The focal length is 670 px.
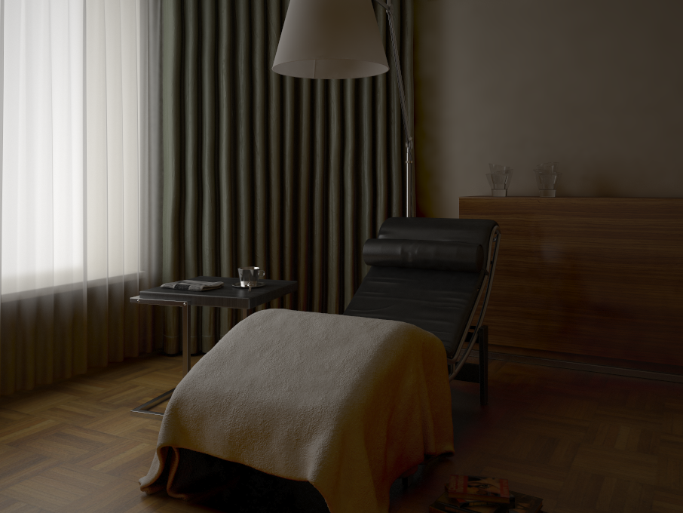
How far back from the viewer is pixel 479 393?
125 inches

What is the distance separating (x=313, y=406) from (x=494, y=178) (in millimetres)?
2256

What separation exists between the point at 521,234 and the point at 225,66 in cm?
189

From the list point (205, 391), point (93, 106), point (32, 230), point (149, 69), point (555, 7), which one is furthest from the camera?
point (555, 7)

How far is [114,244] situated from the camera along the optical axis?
11.4ft

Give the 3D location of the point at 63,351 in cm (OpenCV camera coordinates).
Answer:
(-133, 45, 324)

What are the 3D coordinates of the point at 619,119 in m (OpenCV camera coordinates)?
(1.58, -0.77, 3.74)

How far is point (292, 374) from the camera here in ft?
6.64

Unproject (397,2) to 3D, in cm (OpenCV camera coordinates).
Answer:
(35, -156, 398)

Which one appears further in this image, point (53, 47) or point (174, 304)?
point (53, 47)

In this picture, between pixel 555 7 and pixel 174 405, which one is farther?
pixel 555 7

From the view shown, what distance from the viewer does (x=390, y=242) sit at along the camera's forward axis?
10.4 feet

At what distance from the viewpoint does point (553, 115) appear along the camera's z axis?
3.90 metres

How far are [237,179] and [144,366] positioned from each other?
1.13m

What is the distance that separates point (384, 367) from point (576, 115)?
247cm

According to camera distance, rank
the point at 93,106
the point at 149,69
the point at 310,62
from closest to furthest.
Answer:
the point at 310,62, the point at 93,106, the point at 149,69

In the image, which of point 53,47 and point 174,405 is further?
point 53,47

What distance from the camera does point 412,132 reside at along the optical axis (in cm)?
408

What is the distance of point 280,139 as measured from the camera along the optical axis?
155 inches

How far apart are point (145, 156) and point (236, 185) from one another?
0.53 metres

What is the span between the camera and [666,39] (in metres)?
3.58

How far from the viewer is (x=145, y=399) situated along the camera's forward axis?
308 centimetres

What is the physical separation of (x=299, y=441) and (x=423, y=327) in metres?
1.11
